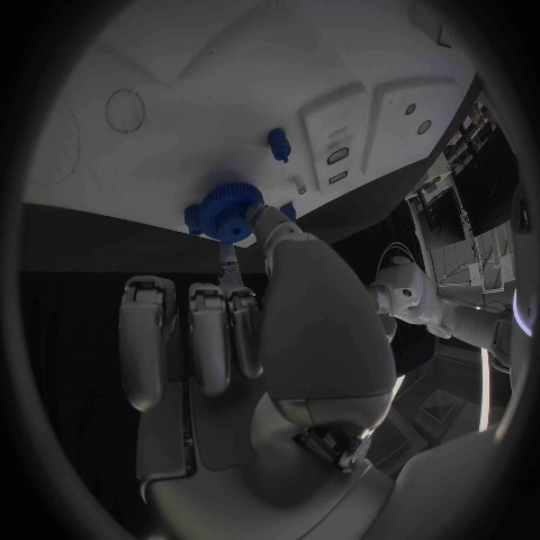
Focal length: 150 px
The 3D distance between the spot at pixel column 212, row 127 and the spot at pixel column 167, row 132 comes to 2.9 cm.
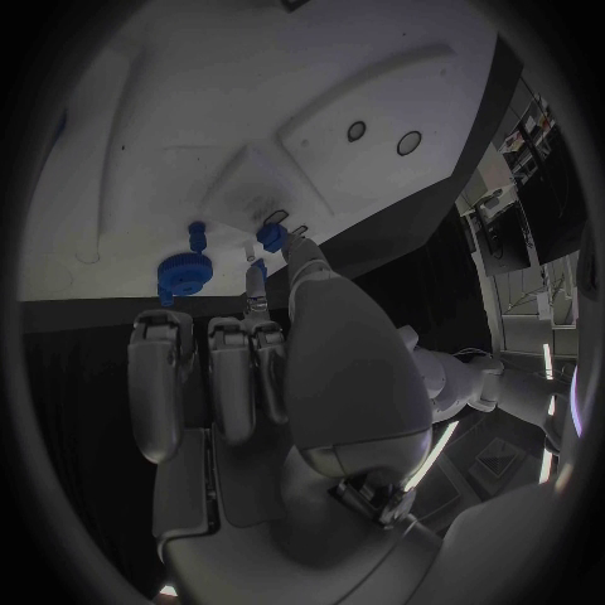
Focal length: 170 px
The 3D distance between the spot at pixel column 165, row 192 and the small blue peg at column 195, row 232 comes to 3.9 cm.
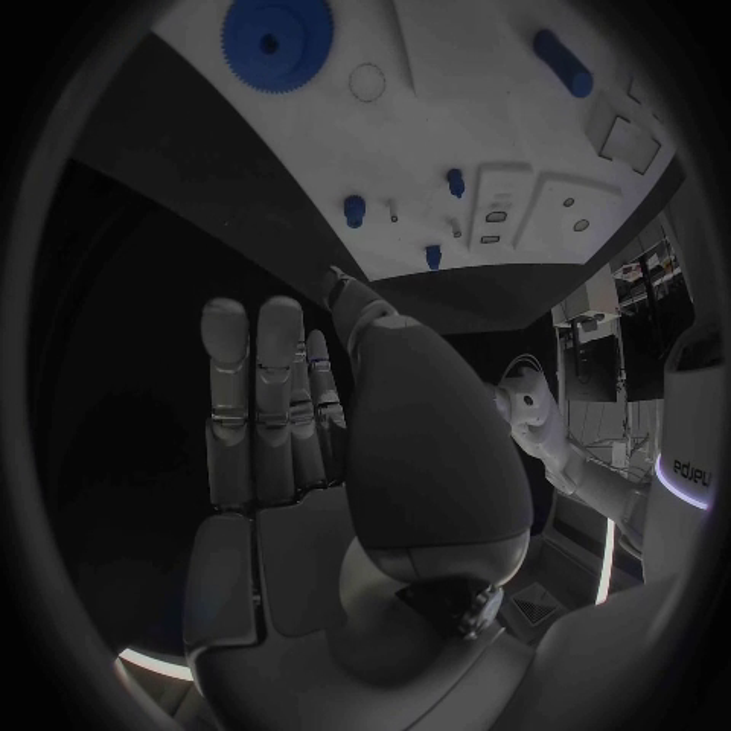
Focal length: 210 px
The 3D distance between the spot at pixel column 201, row 180 and the spot at pixel column 247, row 221 comes to 7.0 cm.
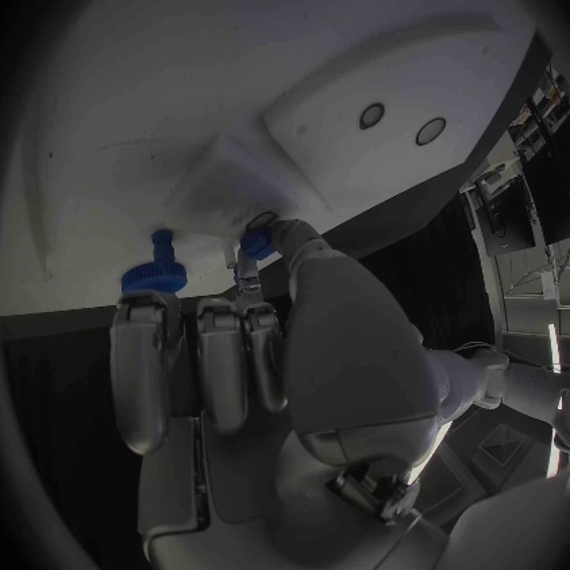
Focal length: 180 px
The 3D distance between the spot at pixel column 412, row 255 and the spot at pixel column 366, row 161 comes to 132.4 cm.
